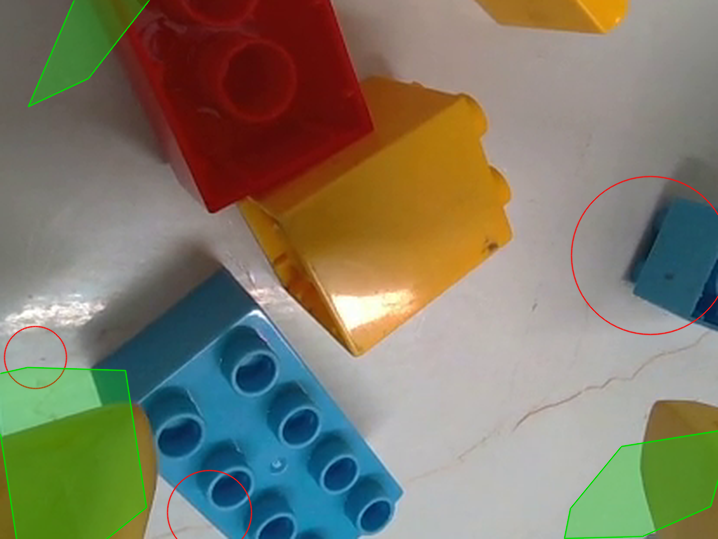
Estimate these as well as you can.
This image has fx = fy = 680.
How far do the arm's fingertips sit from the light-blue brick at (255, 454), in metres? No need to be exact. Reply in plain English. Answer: Distance from the fingertips to the light-blue brick at (255, 454): 0.05 m.
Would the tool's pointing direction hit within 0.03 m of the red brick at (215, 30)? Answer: no
